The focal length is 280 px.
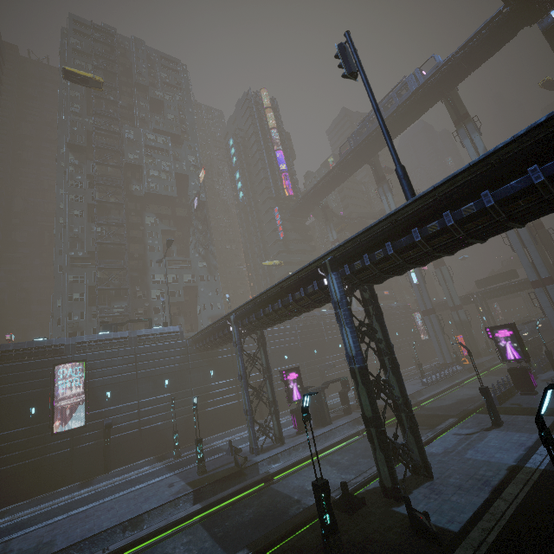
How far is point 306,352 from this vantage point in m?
45.9

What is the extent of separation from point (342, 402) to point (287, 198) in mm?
55885

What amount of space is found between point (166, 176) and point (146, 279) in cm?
2186

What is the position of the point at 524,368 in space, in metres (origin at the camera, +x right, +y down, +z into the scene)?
(21.36, 7.89, 23.94)

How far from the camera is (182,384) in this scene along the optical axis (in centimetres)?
3422

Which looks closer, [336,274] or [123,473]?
[336,274]

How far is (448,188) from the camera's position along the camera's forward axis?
35.6 feet

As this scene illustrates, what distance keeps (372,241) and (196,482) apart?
20.7 meters

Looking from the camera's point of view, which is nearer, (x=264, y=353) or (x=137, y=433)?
(x=264, y=353)

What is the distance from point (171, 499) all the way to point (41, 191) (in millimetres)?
88955

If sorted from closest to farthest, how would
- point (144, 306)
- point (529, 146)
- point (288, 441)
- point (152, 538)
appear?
point (529, 146) < point (152, 538) < point (288, 441) < point (144, 306)

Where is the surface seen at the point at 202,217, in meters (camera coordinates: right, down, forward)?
(-16.44, -13.02, 60.81)

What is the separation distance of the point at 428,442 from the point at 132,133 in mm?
66992

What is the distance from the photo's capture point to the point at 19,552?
15320 millimetres

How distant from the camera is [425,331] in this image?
6656 centimetres

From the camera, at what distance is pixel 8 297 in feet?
205

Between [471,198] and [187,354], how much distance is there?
112ft

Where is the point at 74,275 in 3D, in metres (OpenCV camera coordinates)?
(-32.45, -0.21, 44.28)

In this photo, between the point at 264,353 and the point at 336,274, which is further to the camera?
the point at 264,353

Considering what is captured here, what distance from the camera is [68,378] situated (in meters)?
28.5

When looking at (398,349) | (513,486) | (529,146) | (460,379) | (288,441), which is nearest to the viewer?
(529,146)

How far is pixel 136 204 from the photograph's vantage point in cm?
5384

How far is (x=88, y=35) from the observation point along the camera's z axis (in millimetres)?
61938
